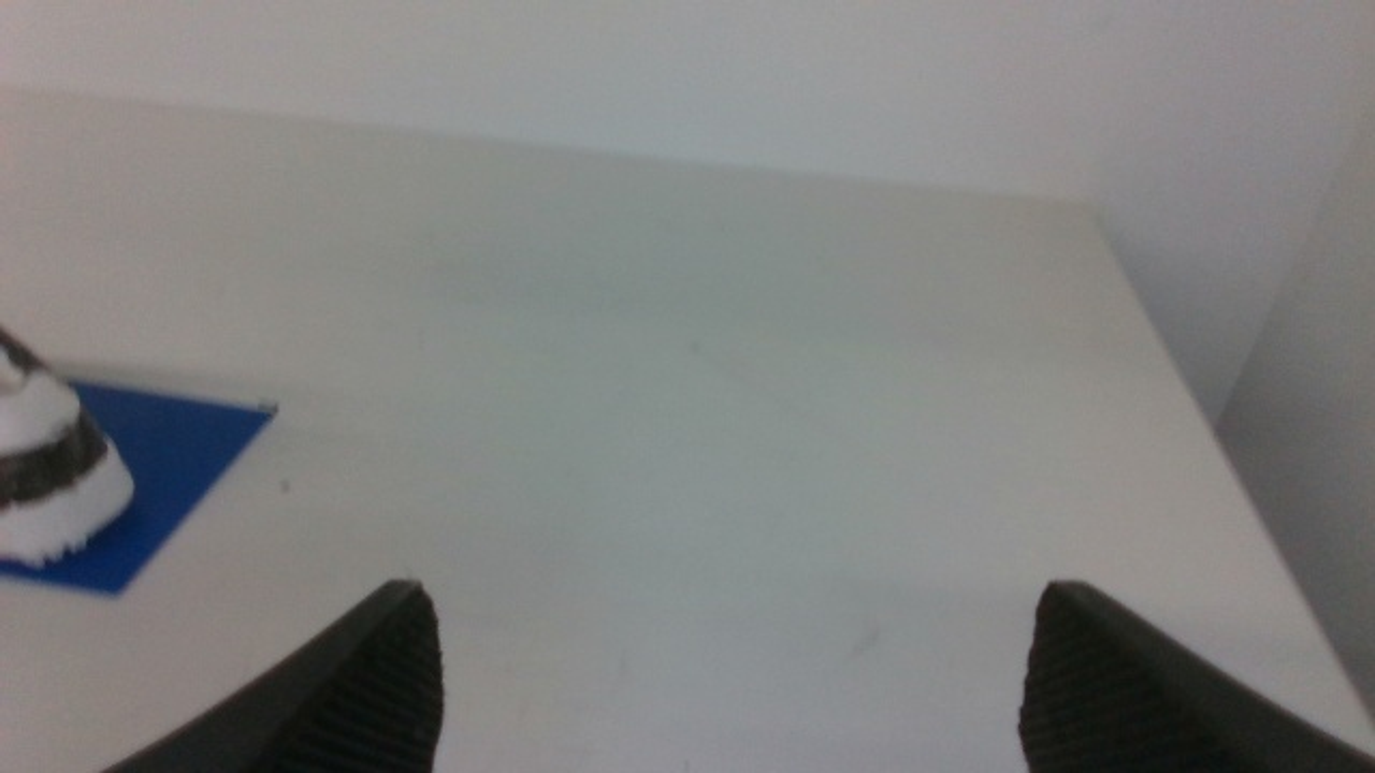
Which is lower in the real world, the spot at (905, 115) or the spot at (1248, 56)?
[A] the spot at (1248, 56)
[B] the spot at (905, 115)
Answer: [B]
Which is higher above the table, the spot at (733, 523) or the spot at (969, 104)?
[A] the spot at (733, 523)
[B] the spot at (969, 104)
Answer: [B]
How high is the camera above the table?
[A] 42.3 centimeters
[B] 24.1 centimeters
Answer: [B]
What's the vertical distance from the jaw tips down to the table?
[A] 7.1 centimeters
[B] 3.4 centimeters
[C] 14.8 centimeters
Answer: [C]
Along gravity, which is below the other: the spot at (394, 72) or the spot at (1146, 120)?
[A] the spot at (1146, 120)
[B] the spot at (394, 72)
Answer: [B]
